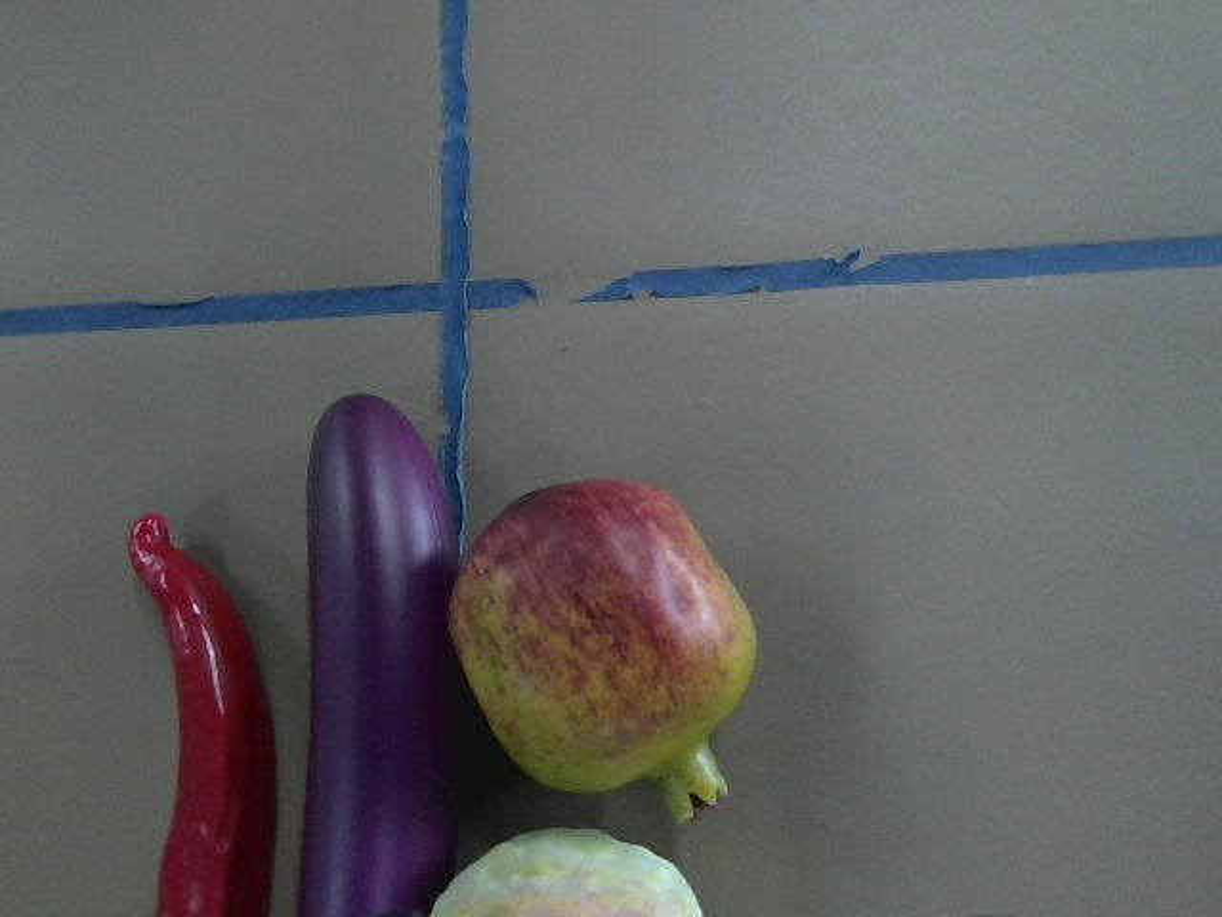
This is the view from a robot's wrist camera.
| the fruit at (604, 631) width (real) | 7.4 cm |
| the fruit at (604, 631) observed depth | 19.8 cm |
